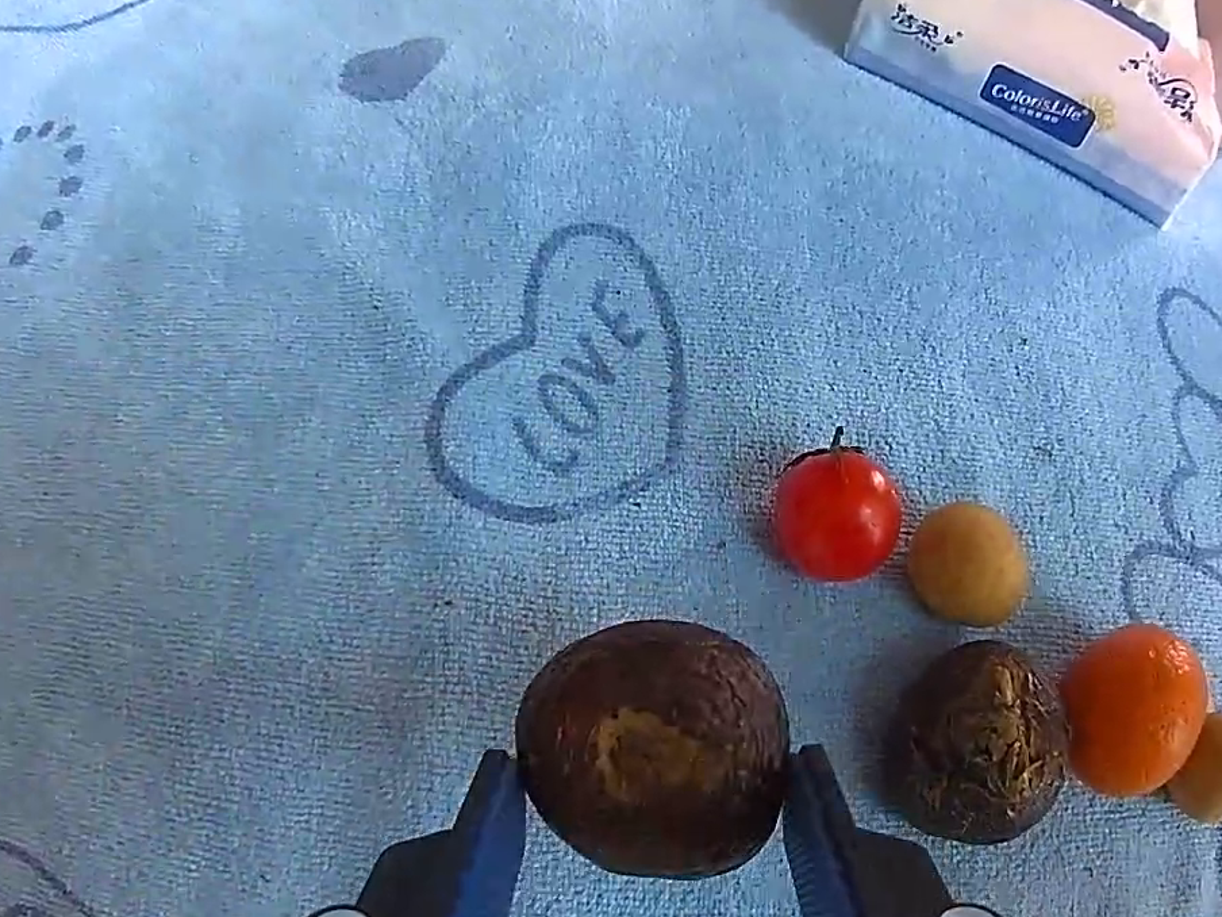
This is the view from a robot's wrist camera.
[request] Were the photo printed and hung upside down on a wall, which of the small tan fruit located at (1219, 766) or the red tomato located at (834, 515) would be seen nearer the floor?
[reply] the red tomato
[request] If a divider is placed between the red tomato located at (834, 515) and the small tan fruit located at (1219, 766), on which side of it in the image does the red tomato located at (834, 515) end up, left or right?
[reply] left
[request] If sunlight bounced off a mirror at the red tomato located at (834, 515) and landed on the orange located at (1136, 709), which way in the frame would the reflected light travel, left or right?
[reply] right
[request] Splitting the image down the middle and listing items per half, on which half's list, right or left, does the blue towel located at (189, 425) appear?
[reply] left
